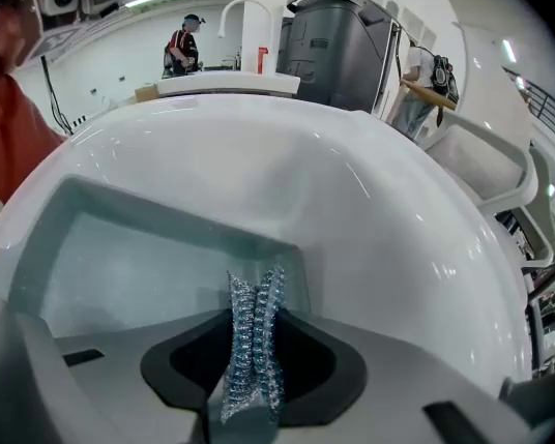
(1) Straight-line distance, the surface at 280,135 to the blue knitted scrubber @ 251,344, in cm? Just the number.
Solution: 16.8
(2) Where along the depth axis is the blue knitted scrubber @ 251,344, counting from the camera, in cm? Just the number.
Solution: 7.7
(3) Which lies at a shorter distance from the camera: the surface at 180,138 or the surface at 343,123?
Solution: surface at 180,138
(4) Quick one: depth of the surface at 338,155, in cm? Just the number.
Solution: 13.0
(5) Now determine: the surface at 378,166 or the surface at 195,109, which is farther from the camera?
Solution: surface at 195,109
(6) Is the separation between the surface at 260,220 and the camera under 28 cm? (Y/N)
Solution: Y
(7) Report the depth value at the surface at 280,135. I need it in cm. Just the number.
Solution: 13.9
